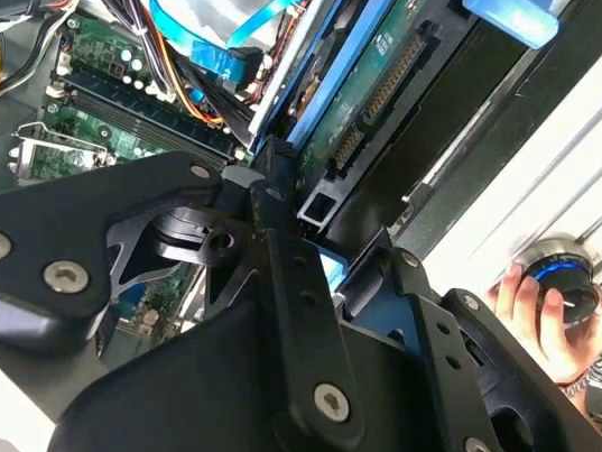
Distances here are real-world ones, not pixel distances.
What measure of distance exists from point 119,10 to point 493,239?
368 mm

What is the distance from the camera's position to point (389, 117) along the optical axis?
0.405 feet

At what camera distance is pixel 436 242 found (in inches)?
8.55

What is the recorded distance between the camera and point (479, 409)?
78 mm

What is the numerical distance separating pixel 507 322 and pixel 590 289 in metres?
0.076

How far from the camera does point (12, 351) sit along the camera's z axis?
2.42 inches

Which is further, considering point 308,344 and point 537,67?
point 537,67

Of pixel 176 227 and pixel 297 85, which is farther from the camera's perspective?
pixel 297 85

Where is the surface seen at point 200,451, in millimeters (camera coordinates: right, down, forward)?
(-13, 28, 57)

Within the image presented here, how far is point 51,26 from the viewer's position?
0.305 meters

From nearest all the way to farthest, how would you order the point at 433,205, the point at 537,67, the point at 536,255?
1. the point at 537,67
2. the point at 433,205
3. the point at 536,255

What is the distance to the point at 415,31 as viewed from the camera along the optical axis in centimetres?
11.3

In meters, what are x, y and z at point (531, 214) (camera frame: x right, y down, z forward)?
(0.213, -0.011, 0.414)

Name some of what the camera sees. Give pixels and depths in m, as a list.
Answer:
- round knob (562, 275): 0.407 m

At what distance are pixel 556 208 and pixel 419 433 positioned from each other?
0.401 metres

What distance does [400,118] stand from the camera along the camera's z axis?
123mm

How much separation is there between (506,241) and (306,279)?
397mm

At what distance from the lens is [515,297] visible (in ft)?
1.392
